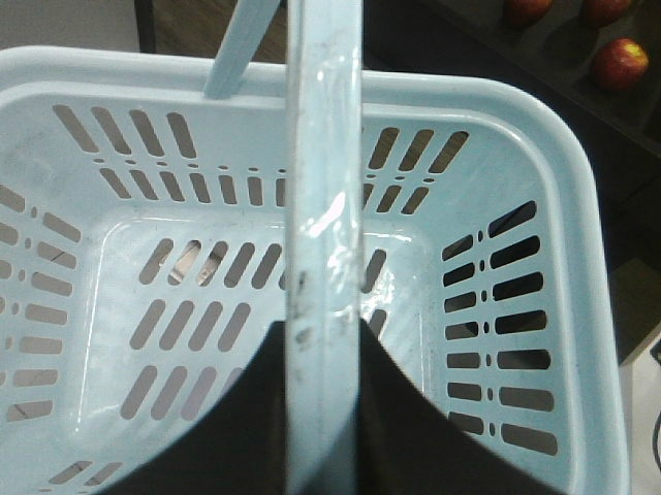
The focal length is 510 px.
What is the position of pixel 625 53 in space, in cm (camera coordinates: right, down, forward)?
(50.3, -28.6, 84.3)

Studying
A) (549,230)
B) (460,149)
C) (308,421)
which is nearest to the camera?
(308,421)

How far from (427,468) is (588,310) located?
0.162 m

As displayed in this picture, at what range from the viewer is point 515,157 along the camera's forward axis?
23.0cm

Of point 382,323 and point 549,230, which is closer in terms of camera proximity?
point 549,230

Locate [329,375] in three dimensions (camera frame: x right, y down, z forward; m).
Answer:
(0.002, 0.026, 0.089)

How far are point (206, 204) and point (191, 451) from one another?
0.271 meters

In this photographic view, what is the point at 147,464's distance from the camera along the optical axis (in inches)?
2.67

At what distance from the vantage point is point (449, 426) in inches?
2.93

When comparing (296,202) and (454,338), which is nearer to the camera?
(296,202)

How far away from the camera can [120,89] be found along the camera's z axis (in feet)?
0.710

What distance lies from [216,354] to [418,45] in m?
0.718

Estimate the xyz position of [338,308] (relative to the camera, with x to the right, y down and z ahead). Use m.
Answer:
(0.004, 0.015, 0.092)

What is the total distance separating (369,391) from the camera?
8.6cm

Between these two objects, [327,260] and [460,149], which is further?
[460,149]

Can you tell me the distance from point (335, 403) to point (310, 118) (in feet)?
0.176

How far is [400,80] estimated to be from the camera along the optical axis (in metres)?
0.217

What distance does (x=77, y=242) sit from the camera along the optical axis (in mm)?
311

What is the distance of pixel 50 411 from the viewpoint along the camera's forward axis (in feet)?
0.943

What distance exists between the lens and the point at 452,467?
6.3 centimetres

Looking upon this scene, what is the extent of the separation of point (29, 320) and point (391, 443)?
260 millimetres

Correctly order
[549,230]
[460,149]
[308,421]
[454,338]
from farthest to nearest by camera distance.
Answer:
1. [454,338]
2. [460,149]
3. [549,230]
4. [308,421]

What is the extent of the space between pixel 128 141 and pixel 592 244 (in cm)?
21.4
